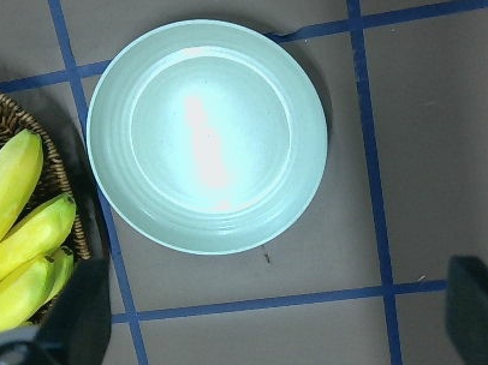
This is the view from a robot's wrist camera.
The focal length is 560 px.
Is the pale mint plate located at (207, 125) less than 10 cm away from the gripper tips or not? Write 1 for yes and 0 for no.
0
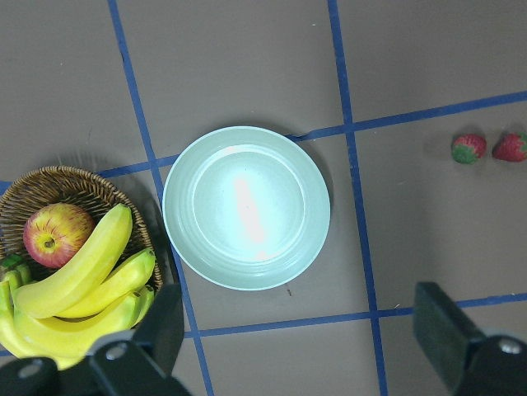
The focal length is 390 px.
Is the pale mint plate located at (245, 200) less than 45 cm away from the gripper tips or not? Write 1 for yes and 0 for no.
1
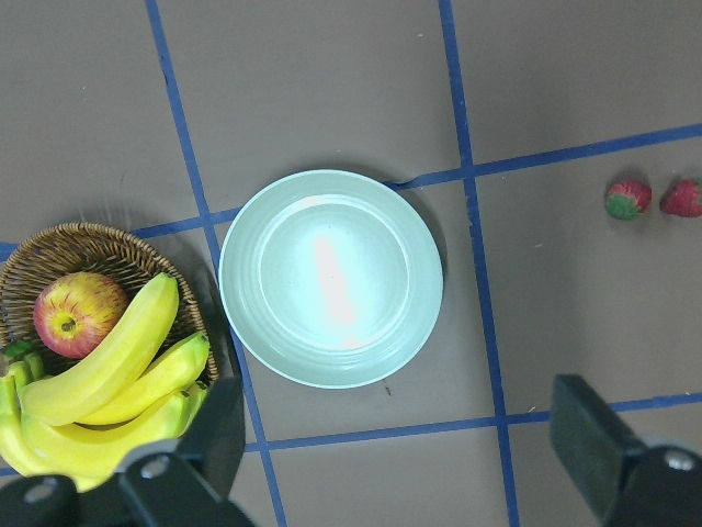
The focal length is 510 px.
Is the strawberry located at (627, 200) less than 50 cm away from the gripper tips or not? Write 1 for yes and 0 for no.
1
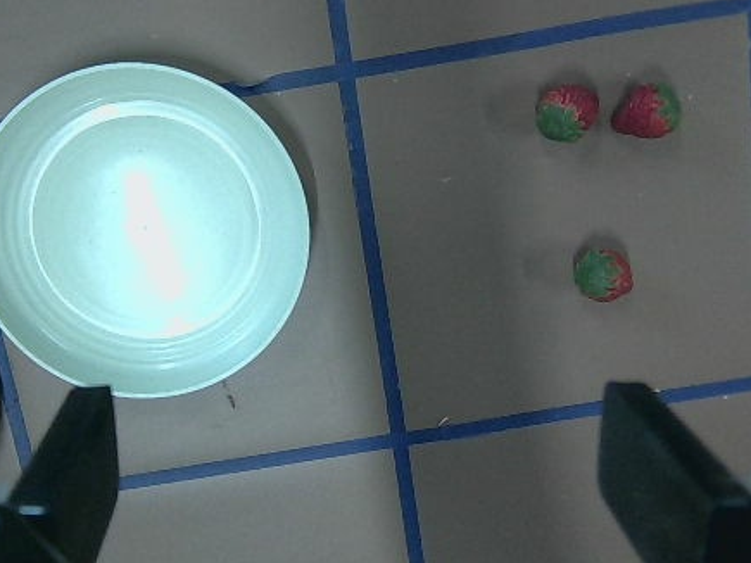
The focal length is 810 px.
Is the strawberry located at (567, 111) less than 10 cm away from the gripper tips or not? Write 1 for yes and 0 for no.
0
